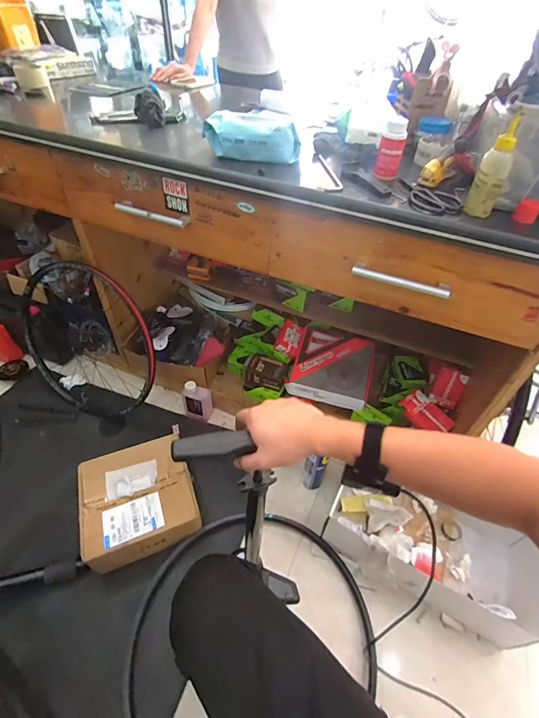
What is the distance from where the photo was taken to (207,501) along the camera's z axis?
1.116 meters

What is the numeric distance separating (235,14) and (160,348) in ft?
4.671

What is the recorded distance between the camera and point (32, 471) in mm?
1231

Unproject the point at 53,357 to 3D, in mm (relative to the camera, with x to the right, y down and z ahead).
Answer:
(-827, -13, 1418)

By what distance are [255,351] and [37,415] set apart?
0.824m

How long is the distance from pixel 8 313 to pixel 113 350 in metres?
0.404

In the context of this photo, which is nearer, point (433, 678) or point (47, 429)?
point (433, 678)

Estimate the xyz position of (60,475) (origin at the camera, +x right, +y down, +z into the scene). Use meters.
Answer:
(-0.686, 0.379, 1.228)

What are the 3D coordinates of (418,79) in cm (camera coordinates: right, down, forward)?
(33.9, -63.8, 77.7)

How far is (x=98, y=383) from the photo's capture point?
4.363 ft

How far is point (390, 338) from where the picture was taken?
3.798 feet

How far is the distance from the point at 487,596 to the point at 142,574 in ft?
3.128

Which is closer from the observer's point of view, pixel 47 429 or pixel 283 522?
pixel 283 522

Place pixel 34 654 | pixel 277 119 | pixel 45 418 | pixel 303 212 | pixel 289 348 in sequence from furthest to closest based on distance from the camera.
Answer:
pixel 45 418 > pixel 289 348 > pixel 277 119 > pixel 34 654 > pixel 303 212

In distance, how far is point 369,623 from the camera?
91.1 cm

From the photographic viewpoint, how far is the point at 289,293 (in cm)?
112.4

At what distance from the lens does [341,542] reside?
1019 millimetres

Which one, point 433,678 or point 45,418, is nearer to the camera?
point 433,678

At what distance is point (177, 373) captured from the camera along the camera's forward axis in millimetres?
1428

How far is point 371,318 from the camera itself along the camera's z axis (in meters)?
1.168

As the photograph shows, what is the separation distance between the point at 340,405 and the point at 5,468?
1.103 meters

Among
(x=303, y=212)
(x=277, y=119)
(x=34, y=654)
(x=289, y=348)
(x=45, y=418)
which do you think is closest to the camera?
(x=303, y=212)

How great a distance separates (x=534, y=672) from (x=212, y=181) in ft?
4.397
